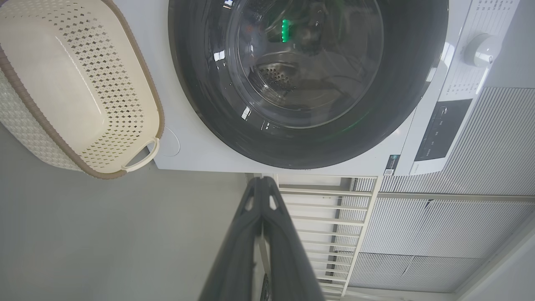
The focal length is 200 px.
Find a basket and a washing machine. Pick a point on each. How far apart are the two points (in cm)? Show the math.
Basket: pixel (82, 114), depth: about 39.9 cm
Washing machine: pixel (314, 87), depth: about 42.5 cm
Difference in the image plane: about 47.7 cm
Depth difference = 42.5 - 39.9 = 2.6 cm
Total distance = sqrt(difference in the image plane^2 + depth difference^2) = sqrt(47.7^2 + 2.6^2) = 47.8 cm
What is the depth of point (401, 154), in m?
0.451
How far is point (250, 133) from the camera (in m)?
0.429
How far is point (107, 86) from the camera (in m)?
0.413
